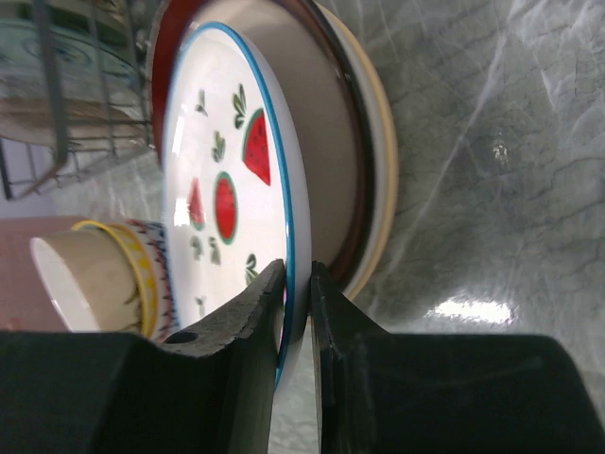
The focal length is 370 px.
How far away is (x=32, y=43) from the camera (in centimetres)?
30.0

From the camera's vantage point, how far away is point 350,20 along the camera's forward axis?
20.2cm

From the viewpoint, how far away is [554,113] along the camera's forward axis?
14.2cm

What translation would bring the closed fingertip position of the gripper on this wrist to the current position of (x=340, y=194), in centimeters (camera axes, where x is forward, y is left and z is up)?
(2.4, -2.0, 3.3)

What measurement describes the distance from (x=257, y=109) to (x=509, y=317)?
0.153 meters

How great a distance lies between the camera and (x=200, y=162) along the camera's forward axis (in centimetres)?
24.0

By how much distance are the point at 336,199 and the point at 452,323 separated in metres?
0.086

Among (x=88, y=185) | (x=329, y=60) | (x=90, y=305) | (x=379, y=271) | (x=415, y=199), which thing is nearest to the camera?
(x=329, y=60)

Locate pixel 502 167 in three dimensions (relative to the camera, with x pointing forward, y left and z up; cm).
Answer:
(15.8, -8.3, 2.4)

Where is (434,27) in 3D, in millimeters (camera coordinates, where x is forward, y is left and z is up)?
(170, -58, 91)

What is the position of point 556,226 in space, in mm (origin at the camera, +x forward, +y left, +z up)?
(147, -99, -1)

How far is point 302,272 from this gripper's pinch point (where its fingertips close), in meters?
0.022

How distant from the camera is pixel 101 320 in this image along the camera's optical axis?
0.261 meters

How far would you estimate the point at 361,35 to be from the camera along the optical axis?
0.199 meters

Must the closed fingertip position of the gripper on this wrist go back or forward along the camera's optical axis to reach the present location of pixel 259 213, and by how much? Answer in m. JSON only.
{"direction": "forward", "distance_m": 0.051}

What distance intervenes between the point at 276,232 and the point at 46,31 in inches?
8.06

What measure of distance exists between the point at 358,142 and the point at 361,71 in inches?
1.17

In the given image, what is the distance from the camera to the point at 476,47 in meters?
0.158

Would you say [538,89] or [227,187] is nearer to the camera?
[538,89]

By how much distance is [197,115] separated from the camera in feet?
0.754

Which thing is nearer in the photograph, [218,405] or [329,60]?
[218,405]

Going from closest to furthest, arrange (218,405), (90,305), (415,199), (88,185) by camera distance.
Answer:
(218,405)
(415,199)
(90,305)
(88,185)

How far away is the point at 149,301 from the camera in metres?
0.288

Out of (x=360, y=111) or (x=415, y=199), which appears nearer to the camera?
(x=360, y=111)

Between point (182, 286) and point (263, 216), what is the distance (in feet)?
0.384

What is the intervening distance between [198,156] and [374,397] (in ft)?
0.755

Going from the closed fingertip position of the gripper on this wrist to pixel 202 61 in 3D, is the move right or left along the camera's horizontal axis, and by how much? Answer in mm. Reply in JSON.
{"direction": "left", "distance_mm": 55}
